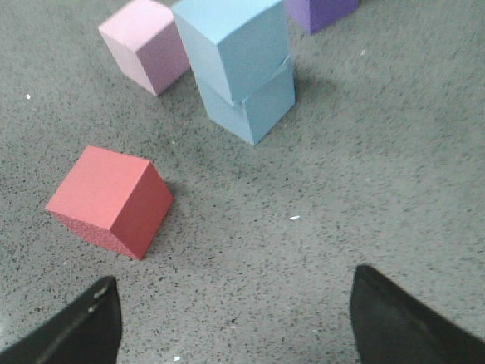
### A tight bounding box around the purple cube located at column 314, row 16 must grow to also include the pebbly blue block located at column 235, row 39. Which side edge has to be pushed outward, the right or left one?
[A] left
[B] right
[A] left

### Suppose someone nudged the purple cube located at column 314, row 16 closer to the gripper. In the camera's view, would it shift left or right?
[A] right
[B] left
[B] left

